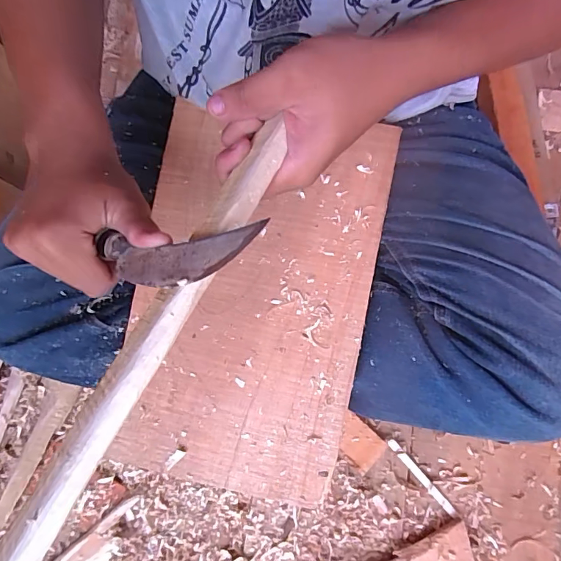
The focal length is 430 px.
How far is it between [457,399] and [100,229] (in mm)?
283

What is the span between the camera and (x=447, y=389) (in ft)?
1.101

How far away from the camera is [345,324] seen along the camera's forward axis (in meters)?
0.358

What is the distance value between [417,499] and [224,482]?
0.873 ft

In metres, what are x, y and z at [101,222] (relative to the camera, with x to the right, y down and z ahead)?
(-0.106, -0.035, 0.256)

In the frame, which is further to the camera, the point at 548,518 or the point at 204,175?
the point at 548,518

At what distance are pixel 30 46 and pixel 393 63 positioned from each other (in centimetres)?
24.2

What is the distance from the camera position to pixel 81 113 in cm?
28.7

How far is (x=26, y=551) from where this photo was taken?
0.612 feet

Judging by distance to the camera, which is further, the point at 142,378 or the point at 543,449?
the point at 543,449

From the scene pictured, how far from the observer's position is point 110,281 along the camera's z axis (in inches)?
10.53

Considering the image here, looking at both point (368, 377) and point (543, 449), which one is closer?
point (368, 377)

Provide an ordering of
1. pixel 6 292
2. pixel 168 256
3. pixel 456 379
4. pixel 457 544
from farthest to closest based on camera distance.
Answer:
pixel 457 544, pixel 6 292, pixel 456 379, pixel 168 256

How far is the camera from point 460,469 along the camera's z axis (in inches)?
20.11

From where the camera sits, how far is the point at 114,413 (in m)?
0.201

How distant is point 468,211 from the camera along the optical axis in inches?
14.28

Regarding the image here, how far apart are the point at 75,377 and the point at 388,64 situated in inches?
14.54

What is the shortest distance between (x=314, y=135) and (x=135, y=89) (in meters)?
0.329

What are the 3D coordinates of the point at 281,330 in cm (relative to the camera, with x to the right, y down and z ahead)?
(0.1, 4.2, 36.3)

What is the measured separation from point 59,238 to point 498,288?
302 millimetres

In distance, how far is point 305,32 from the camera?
289mm

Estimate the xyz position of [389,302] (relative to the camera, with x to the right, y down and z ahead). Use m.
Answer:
(0.091, 0.019, 0.363)

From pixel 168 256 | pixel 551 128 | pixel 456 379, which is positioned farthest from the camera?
pixel 551 128
